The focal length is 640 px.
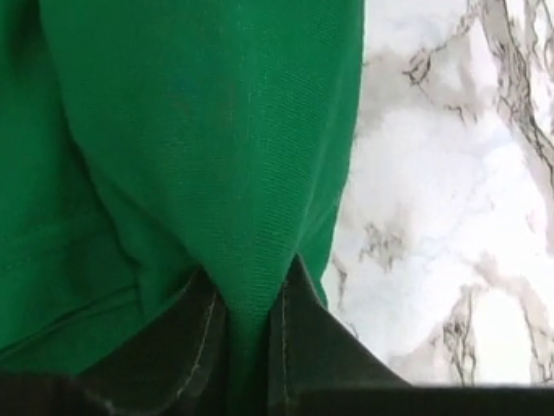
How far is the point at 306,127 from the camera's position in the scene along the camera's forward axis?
119 millimetres

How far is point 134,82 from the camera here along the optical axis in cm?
12.5

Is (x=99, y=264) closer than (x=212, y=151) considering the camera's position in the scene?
No

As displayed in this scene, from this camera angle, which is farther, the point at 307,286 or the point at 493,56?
the point at 493,56

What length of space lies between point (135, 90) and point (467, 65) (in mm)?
138

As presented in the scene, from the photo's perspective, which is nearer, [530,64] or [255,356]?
[255,356]

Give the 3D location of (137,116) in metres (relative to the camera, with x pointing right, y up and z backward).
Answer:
(-0.027, 0.018, -0.125)

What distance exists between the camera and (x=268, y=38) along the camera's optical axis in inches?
4.67

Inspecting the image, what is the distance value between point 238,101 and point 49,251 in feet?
0.219

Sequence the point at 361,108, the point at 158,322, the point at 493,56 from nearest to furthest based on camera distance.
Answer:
the point at 158,322 < the point at 361,108 < the point at 493,56

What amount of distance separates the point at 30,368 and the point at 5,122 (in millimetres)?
58

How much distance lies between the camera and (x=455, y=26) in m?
0.220

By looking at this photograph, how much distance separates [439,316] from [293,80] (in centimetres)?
12.2

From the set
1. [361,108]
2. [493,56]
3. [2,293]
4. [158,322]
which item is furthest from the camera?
[493,56]

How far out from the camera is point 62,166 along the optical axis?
0.154m

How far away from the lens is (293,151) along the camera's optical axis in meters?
0.117

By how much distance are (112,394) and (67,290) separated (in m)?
0.088

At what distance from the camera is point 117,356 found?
0.087 metres

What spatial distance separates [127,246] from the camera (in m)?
0.150

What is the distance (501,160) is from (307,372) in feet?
0.555

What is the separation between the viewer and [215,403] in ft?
0.277

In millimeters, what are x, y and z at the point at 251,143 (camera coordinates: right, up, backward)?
(-5, 12, -114)

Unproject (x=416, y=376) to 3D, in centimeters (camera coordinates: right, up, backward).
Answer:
(4.5, -5.4, -20.7)
